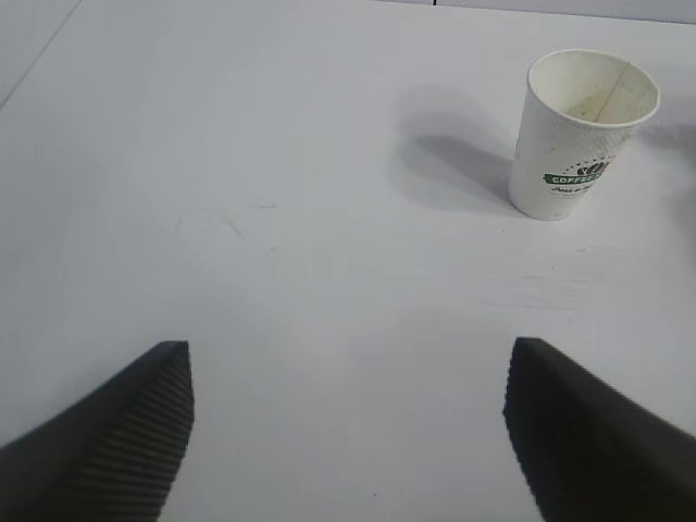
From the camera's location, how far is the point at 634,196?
19.16 inches

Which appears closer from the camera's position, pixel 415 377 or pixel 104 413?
pixel 104 413

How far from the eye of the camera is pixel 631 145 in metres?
0.524

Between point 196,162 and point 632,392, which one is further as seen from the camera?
point 196,162

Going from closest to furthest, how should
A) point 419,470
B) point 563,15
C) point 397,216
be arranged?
point 419,470 → point 397,216 → point 563,15

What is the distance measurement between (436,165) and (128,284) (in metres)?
0.275

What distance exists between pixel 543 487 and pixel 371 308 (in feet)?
1.015

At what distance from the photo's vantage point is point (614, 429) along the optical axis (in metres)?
0.083

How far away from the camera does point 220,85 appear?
0.564m

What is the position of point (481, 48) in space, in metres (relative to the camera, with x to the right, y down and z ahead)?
(0.136, -0.214, 0.609)

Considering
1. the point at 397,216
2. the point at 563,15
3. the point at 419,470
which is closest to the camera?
the point at 419,470

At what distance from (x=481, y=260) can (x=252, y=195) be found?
19.8 cm

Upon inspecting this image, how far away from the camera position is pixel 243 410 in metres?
0.367

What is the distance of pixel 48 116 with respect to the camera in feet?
1.744

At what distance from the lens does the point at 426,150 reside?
51.5cm

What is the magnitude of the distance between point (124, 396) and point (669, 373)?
1.292 feet

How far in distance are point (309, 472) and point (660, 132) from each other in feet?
1.458

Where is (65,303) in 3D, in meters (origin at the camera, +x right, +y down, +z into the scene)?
(-0.211, 0.042, 0.413)

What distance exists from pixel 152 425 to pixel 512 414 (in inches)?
2.85

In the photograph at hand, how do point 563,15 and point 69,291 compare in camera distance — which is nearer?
point 69,291

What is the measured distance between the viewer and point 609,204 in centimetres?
48.1

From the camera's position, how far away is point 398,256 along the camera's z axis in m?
0.444

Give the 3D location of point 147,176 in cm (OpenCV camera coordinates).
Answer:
(-18.0, -6.1, 48.9)
